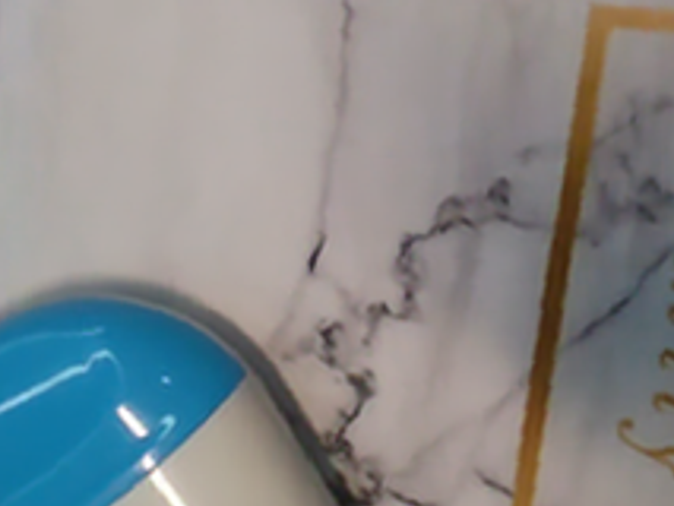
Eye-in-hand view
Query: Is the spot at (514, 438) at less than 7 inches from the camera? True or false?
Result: False
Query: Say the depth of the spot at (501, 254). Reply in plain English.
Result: 14.0 inches, roughly.
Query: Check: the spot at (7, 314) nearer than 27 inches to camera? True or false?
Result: True
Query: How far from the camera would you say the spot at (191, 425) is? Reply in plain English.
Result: The camera is 13.7 inches from the spot at (191, 425).
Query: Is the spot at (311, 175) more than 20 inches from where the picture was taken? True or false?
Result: False
